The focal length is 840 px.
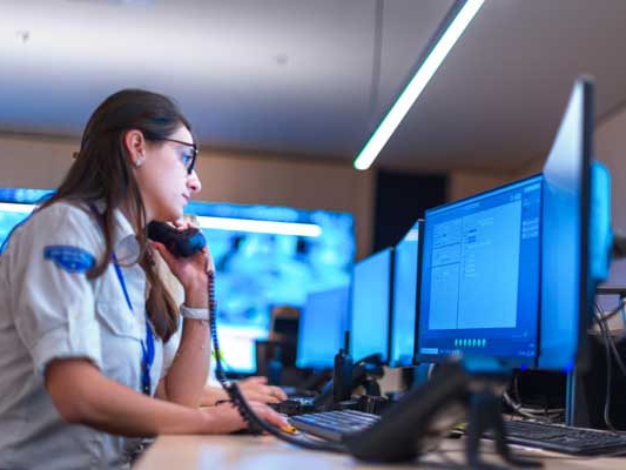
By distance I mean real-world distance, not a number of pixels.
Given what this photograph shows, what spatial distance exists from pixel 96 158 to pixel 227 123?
531cm

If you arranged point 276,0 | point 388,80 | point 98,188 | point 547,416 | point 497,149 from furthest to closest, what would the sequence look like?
point 497,149
point 388,80
point 276,0
point 547,416
point 98,188

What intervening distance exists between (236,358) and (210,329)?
220 inches

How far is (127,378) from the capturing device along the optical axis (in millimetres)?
1514

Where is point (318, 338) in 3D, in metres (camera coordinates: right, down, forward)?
(0.03, 0.56, 4.55)

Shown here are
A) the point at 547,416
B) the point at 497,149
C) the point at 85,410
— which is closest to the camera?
the point at 85,410

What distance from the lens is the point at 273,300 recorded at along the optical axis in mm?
7547

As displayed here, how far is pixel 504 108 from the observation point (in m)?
6.13

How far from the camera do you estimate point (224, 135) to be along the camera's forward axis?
23.7 feet

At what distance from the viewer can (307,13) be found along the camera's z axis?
477 centimetres

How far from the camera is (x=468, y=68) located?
5381 millimetres

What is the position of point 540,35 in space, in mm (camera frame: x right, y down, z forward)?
(1321, -1154, 4867)

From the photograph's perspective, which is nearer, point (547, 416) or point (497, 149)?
point (547, 416)

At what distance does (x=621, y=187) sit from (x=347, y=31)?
242 cm

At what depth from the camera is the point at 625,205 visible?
5940 millimetres

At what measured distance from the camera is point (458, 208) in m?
1.84

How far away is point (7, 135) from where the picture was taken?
6620mm

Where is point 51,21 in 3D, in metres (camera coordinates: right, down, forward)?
(-1.57, -1.28, 5.10)

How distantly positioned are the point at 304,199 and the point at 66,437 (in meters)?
6.30

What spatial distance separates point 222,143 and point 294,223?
967 millimetres

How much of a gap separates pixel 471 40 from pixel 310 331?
195cm

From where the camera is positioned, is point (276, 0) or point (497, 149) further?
point (497, 149)

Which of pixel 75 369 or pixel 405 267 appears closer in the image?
pixel 75 369
